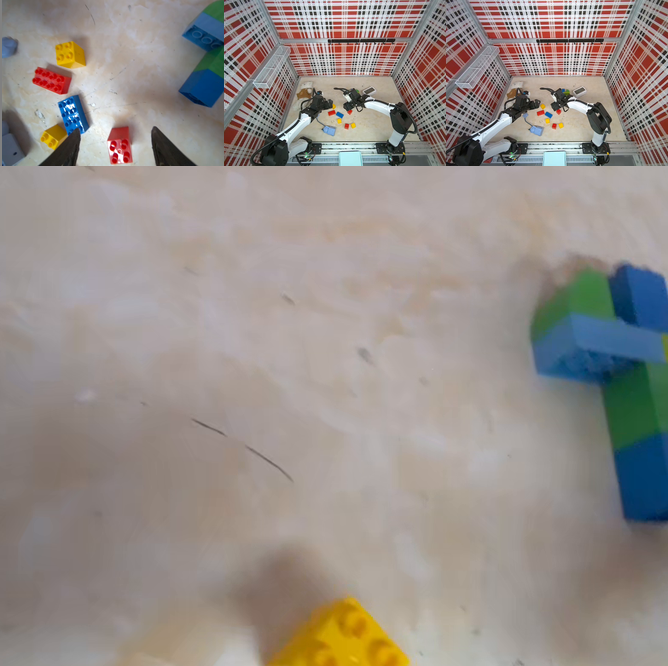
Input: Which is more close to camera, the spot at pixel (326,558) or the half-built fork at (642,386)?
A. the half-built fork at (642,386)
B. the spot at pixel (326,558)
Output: B.
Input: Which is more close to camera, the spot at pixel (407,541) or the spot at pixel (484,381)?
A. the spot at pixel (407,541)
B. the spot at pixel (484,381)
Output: A.
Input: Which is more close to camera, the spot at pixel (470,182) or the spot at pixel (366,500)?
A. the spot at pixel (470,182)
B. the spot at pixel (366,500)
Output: B.
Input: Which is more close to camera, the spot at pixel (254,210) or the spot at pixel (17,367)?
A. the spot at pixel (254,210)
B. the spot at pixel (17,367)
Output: B.
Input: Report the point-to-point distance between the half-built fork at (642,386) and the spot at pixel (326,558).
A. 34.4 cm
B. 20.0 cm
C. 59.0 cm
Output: B.
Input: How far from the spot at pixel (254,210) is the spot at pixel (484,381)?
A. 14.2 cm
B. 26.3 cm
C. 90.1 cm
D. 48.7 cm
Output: A.
